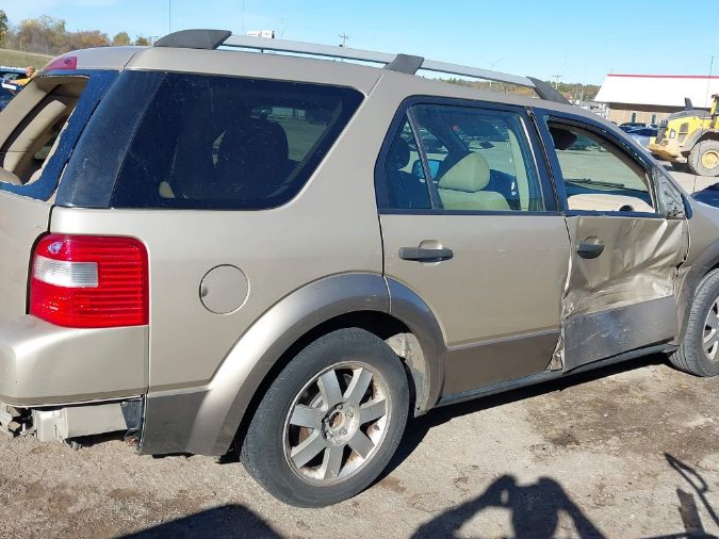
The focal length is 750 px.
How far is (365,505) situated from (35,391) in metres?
1.50

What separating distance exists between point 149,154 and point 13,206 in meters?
0.57

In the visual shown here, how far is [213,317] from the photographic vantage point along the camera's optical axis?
2.72 meters

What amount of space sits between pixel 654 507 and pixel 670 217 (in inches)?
72.1

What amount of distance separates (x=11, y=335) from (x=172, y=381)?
0.57m

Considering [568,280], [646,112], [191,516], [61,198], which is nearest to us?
[61,198]

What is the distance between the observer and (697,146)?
2394 cm

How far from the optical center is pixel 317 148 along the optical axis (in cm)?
304

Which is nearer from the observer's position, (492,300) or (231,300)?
(231,300)

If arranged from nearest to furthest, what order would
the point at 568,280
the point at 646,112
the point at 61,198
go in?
1. the point at 61,198
2. the point at 568,280
3. the point at 646,112

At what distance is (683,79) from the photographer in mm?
57932

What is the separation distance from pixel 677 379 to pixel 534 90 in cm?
233

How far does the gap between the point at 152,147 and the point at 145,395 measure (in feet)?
2.90

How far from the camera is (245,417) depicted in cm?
300

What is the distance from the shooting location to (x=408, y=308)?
322cm

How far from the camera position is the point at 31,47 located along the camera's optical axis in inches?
2931

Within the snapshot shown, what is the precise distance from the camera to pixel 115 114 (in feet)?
8.67

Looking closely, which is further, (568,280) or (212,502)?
(568,280)

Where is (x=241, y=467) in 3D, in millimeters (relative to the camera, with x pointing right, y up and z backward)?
(-555, -926, -3538)

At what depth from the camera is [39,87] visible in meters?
3.55

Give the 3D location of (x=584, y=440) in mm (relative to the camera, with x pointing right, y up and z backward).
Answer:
(1216, -924, -4092)

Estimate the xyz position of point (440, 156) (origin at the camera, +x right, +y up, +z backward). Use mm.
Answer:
(382, 536, -3532)
